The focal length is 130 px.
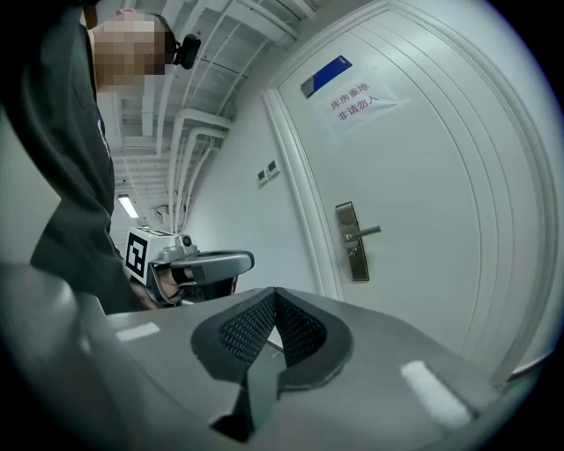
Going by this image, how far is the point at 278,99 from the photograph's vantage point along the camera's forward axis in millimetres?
657

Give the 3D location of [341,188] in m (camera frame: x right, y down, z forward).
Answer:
(0.250, -0.146, 0.524)

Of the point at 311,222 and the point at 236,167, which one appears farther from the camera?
the point at 236,167

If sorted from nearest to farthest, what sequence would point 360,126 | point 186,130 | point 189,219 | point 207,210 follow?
point 360,126, point 186,130, point 207,210, point 189,219

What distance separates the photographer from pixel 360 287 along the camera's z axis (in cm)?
50.5

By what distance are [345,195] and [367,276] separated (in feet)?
1.147

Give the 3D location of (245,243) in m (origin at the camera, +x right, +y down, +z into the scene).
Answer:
(-0.312, 0.171, 1.109)

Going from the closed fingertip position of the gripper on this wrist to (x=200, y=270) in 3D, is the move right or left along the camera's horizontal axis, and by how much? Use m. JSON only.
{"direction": "left", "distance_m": 0.093}

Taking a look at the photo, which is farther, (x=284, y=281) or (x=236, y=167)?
(x=236, y=167)

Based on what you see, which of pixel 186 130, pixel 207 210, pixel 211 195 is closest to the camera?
pixel 186 130

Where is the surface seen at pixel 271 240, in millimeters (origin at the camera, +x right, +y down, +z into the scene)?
(-66, 107, 863)

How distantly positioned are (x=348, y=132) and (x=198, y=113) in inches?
47.19

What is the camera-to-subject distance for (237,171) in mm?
1073

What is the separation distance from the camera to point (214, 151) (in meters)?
1.417

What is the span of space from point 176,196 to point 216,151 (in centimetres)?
145.4

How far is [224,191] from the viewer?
129.7 centimetres

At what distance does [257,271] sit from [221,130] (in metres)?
1.415

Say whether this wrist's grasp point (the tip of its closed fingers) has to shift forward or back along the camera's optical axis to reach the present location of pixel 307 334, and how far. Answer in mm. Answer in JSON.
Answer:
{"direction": "back", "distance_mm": 44}

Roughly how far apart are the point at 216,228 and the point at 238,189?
73.6 centimetres

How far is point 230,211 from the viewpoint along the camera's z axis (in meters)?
1.238

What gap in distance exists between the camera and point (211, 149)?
1249 millimetres

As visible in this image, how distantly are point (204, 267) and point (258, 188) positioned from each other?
813 millimetres

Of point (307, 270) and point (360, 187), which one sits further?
point (307, 270)

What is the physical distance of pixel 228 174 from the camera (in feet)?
3.929

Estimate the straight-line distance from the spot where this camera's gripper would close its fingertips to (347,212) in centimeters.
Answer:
50.0

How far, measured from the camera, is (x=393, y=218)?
399mm

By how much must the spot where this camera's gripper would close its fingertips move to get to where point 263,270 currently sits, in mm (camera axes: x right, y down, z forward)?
(-129, 303, 860)
